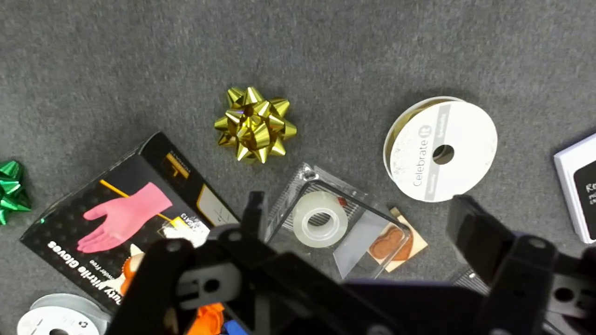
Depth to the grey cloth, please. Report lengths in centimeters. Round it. The grey cloth appears at a camera distance of 29 cm.
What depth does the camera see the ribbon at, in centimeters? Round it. The picture puts the ribbon at a depth of 30 cm.
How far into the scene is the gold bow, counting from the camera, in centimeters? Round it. Judging by eye, the gold bow is 28 cm from the camera.
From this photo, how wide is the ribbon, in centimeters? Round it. The width of the ribbon is 10 cm.
